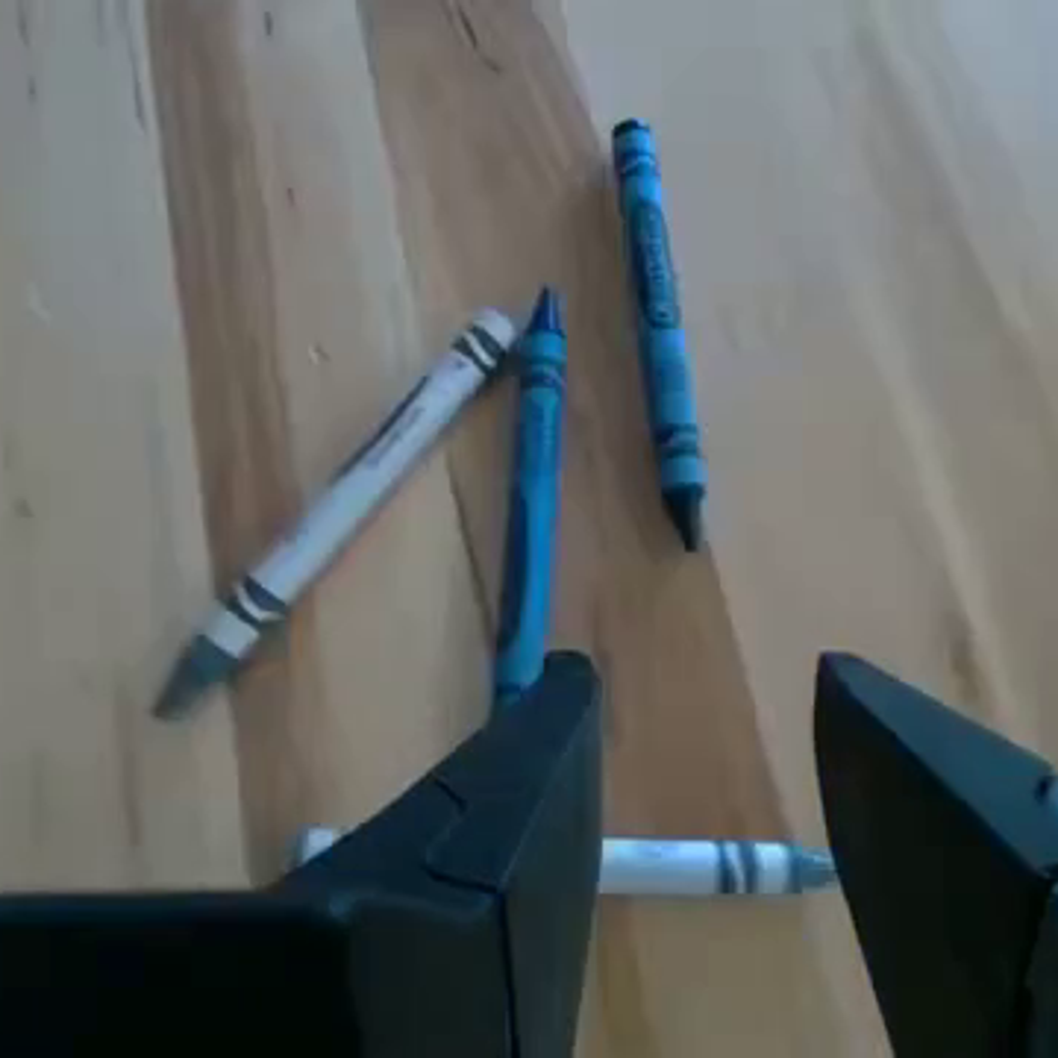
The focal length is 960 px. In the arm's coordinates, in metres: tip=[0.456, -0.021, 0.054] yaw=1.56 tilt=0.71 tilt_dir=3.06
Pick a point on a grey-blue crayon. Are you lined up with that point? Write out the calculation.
Grey-blue crayon: at (636, 163)
Where the gripper would land if lowered straight down: (673, 752)
Error right in the picture ≈ -0.006 m
Error up in the picture ≈ 0.117 m
Picture right, in the arm's axes = (cos(yaw), sin(yaw)) = (cos(1.56), sin(1.56)) = (0.011, 1.000)
Picture up, in the arm's axes = (-sin(yaw), cos(yaw)) = (-1.000, 0.011)
Move = error right × picture right + error up × picture up = -0.006 × (0.011, 1.000) + 0.117 × (-1.000, 0.011) = (-0.117, -0.005) m
Target = tip + move = (0.456, -0.021) + (-0.117, -0.005) = (0.339, -0.026) m
Distance to move = √((-0.117)² + (-0.005)²) = 0.117 m
Lined up (within 0.02 m)? 0.117 ≥ 0.02, so no
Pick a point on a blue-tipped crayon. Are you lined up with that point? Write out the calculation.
Blue-tipped crayon: at (545, 342)
Where the gripper would land if lowered straight down: (673, 752)
Error right in the picture ≈ -0.024 m
Error up in the picture ≈ 0.075 m
Picture right, in the arm's axes = (cos(yaw), sin(yaw)) = (cos(1.56), sin(1.56)) = (0.011, 1.000)
Picture up, in the arm's axes = (-sin(yaw), cos(yaw)) = (-1.000, 0.011)
Move = error right × picture right + error up × picture up = -0.024 × (0.011, 1.000) + 0.075 × (-1.000, 0.011) = (-0.075, -0.023) m
Target = tip + move = (0.456, -0.021) + (-0.075, -0.023) = (0.381, -0.044) m
Distance to move = √((-0.075)² + (-0.023)²) = 0.078 m
Lined up (within 0.02 m)? 0.078 ≥ 0.02, so no
